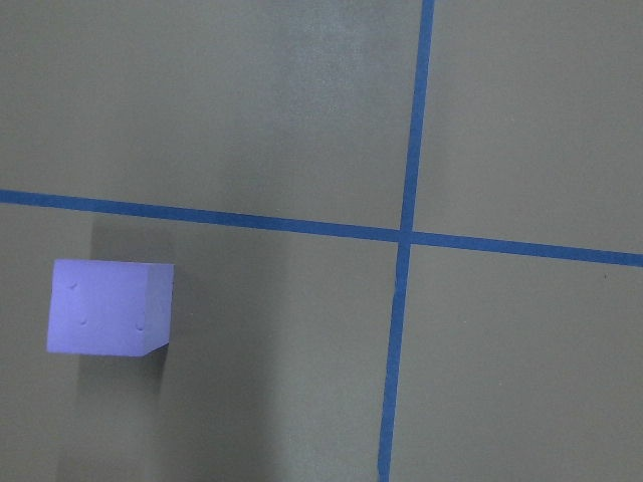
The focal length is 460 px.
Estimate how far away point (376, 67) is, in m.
0.376
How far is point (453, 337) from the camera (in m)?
0.366
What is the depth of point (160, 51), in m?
0.372
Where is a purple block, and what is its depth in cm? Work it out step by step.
Location: (108, 307)
Edges: (49, 305), (170, 311)
Span in the image = √((170 − 49)² + (311 − 305)²) = 121 px
Actual span ≈ 8.0 cm
Distance = focal length × actual span / span in the image = 460 × 8.0 / 121 = 30.4 cm
